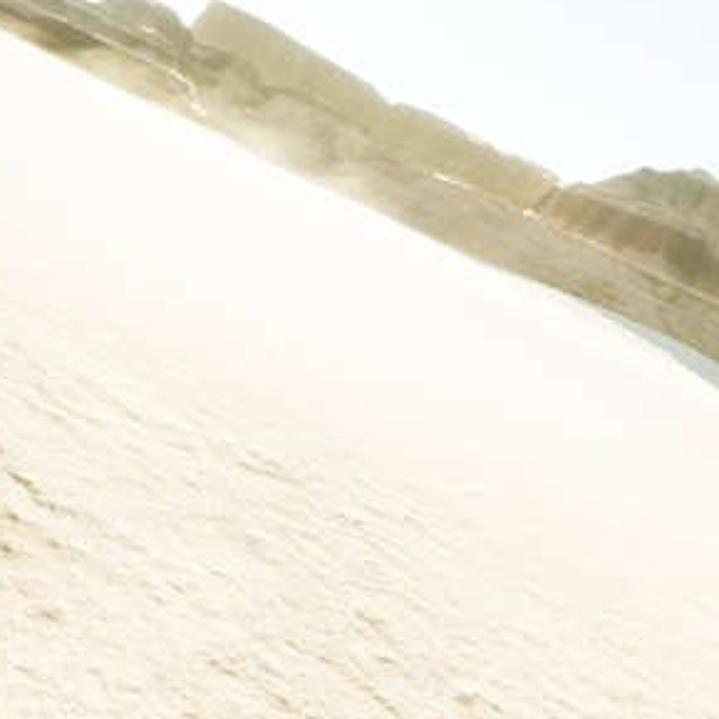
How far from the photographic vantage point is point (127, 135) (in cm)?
3116

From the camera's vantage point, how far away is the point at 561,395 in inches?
734

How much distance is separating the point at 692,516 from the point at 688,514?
8 centimetres

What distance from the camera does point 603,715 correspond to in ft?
17.9

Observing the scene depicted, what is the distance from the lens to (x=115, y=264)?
10.0m

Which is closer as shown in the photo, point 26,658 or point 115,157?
point 26,658

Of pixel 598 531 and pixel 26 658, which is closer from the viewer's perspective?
pixel 26 658

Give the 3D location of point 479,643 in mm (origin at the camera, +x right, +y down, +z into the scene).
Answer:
(743, 1714, 5504)

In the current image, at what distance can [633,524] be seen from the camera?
1046 centimetres

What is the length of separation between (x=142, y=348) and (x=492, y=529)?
360cm

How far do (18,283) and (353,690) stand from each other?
506 cm

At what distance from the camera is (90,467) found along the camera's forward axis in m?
5.02

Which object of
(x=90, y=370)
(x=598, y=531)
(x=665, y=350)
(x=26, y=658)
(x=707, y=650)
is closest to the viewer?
(x=26, y=658)

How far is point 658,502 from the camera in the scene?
12508mm

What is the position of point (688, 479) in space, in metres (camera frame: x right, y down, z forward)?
(6.10, 2.07, 15.86)

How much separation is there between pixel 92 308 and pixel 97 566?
13.9ft

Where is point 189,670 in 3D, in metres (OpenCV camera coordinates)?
(-0.76, 1.33, 3.84)

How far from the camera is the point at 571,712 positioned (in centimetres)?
529

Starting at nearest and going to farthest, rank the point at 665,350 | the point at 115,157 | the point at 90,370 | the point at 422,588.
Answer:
the point at 422,588
the point at 90,370
the point at 115,157
the point at 665,350

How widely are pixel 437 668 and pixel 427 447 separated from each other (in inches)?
168

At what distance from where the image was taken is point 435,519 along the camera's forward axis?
717cm

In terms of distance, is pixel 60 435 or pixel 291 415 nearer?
pixel 60 435

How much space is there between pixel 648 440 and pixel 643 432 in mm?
844
